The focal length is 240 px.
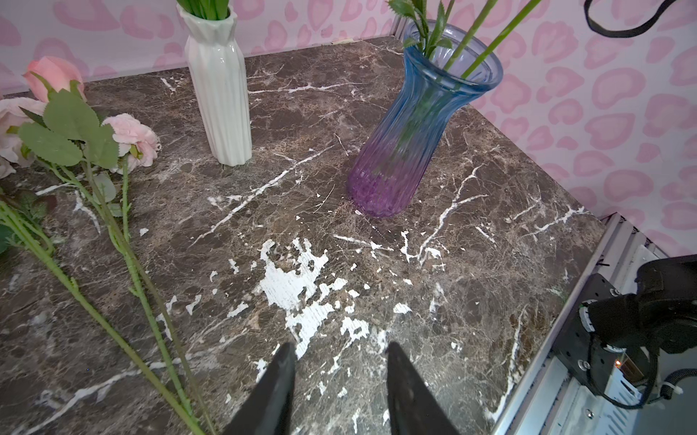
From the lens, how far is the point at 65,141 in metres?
0.268

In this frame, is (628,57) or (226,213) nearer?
(226,213)

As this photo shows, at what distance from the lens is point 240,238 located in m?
0.325

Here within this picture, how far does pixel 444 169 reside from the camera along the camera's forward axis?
488mm

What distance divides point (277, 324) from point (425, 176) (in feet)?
1.153

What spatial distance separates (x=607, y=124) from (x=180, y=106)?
0.839 m

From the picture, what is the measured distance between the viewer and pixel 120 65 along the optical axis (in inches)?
17.05

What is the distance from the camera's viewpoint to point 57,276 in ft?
0.821

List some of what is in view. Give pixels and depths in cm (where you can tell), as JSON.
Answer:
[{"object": "blue-to-purple glass vase", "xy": [418, 124]}, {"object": "white ribbed vase", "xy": [219, 86], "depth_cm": 27.1}]

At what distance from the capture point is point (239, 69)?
10.74 inches

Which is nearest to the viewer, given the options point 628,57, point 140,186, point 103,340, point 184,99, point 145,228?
point 103,340

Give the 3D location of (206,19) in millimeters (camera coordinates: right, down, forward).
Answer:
(-125, -174, 228)

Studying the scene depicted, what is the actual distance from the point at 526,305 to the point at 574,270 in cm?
14.7

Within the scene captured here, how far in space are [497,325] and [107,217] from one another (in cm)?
51.4

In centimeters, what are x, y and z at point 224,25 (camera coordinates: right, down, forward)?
(-11.0, -17.2, 23.3)

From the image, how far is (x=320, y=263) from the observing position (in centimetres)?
33.3

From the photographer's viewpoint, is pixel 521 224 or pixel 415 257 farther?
pixel 521 224

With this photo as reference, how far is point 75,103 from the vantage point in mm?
296
